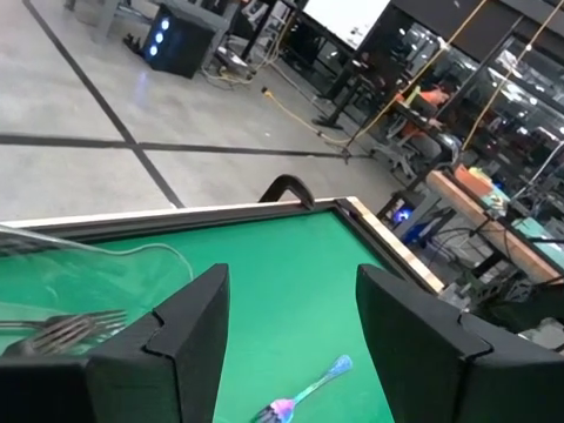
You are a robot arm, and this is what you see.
Camera-wise, pixel (478, 232) or pixel (482, 127), which is closer? Use a full sentence.
Between pixel (478, 232) and pixel (482, 127), the one that comes first in depth is pixel (478, 232).
the depth at pixel (227, 187) in m? Use a full sentence.
The camera sees pixel (227, 187) at a depth of 2.38 metres.
Tell me how far into the scene pixel (510, 116) sits, measured from the camera. I need it in m. Use a full sentence.
The distance from the camera to pixel (510, 116) is 4.34 metres.
In terms of depth, which comes first from the camera: pixel (555, 217) or pixel (253, 34)? Use a full sentence.
Measured from the camera, the closer of pixel (555, 217) and pixel (253, 34) is pixel (555, 217).
need distance pixel (227, 187) to pixel (510, 116)
I need it in m. Use a full sentence.
Between pixel (227, 187) and pixel (510, 116), the distance is 3.58 metres.
What's the range from the camera to pixel (546, 376) in m? Use a full sentence.
Looking through the camera, pixel (546, 376) is about 0.05 metres away.
